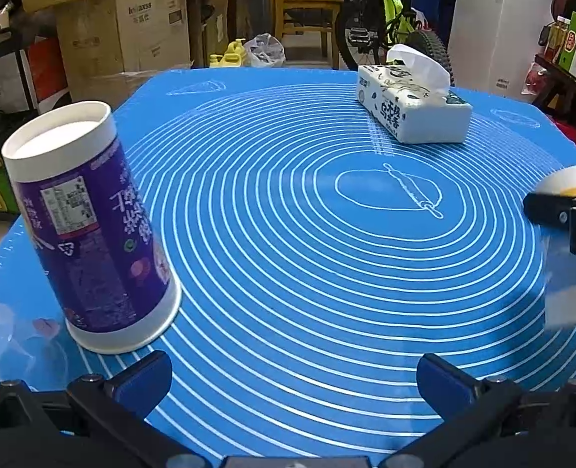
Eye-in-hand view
[INFO] depth to the spot at 74,400: 7.6 cm.
[INFO] the spot at 563,269 distance to camera: 14.9 cm.
[INFO] the spot at 187,338 depth from viewpoint: 20.5 cm.
